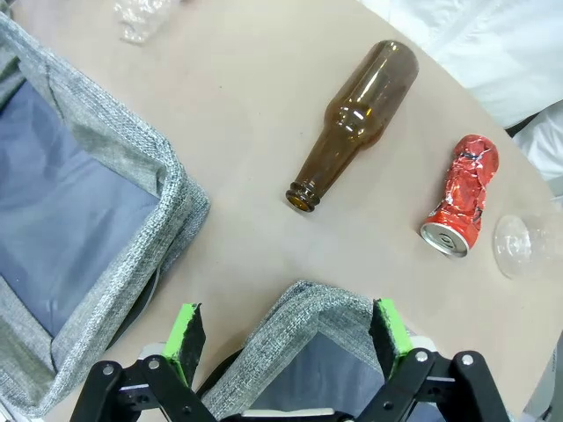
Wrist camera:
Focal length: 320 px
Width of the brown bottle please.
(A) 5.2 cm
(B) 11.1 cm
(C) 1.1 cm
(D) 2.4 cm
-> A
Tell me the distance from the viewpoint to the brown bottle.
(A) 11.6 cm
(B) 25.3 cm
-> B
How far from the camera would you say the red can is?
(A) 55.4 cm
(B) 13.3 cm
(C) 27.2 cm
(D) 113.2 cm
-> C
